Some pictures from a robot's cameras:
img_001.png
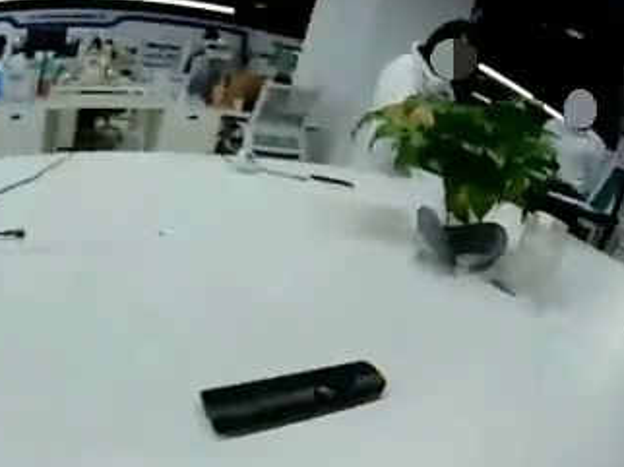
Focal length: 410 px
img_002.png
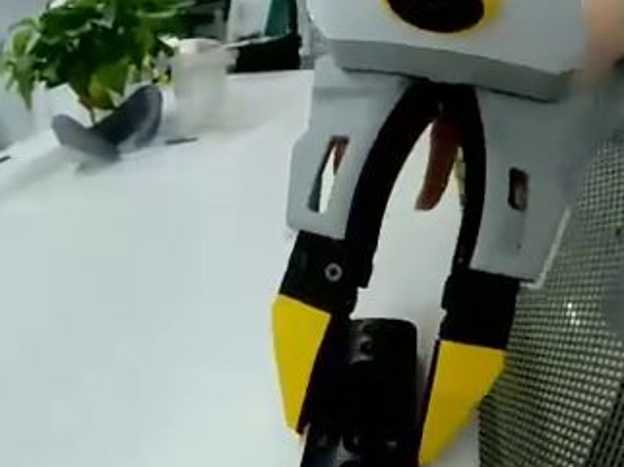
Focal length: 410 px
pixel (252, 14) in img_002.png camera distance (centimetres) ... 162.9
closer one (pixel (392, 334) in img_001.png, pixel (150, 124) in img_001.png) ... pixel (392, 334) in img_001.png
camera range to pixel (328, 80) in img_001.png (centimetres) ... 317.5
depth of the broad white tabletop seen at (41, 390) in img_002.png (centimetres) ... 16.6
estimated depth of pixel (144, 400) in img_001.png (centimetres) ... 26.0
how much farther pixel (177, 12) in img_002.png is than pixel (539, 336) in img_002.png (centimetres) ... 38.3
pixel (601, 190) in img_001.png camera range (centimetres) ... 145.0
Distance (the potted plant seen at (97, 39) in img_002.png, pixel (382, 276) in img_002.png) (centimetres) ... 54.5
